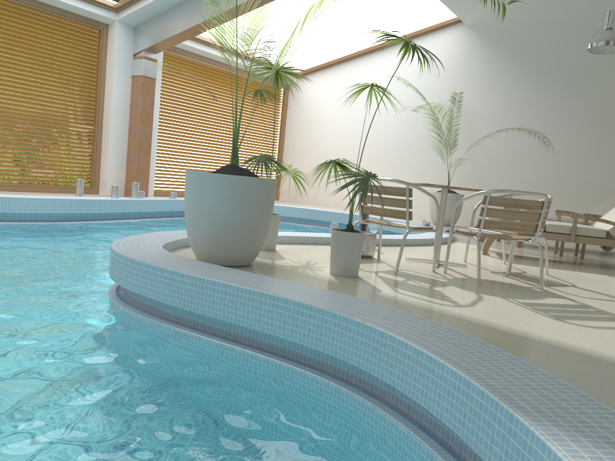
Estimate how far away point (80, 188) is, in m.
8.215
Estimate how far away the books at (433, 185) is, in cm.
486.4
